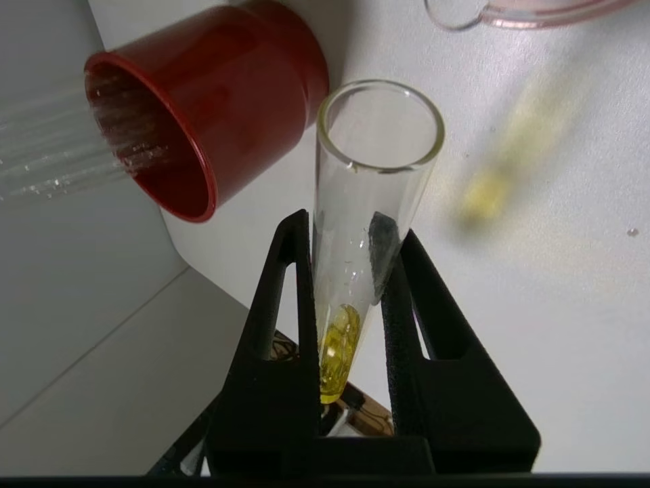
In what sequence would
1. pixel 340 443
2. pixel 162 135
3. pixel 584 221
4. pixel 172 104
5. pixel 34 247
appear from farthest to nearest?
pixel 34 247, pixel 162 135, pixel 584 221, pixel 172 104, pixel 340 443

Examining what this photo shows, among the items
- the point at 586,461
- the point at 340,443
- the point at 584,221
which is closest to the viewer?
the point at 340,443

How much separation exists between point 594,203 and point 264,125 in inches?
5.50

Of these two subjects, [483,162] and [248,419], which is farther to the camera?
[483,162]

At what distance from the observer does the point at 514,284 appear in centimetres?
23.1

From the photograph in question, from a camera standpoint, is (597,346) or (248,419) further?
(597,346)

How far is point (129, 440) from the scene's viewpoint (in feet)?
2.129

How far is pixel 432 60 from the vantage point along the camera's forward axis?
0.604 ft

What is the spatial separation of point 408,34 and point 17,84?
293 millimetres

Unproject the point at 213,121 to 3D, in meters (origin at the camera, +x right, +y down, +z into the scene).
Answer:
(-0.043, -0.047, 0.167)

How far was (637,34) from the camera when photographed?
13.8 cm

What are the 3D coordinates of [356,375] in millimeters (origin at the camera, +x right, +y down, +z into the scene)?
(31, 129, 434)

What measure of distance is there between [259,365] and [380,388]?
14.30 inches

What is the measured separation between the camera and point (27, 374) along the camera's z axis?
0.441 metres

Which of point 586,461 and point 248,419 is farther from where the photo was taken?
point 586,461

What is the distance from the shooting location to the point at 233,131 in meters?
0.176

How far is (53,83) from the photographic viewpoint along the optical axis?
331 millimetres

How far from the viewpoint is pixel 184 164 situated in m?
0.226

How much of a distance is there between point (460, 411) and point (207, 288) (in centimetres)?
61.0

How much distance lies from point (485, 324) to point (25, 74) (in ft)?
1.199

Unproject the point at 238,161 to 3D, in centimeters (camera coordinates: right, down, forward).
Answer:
(-3.7, -3.5, 18.3)

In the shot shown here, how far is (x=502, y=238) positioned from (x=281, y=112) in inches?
4.84

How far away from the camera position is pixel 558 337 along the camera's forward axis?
0.772 ft
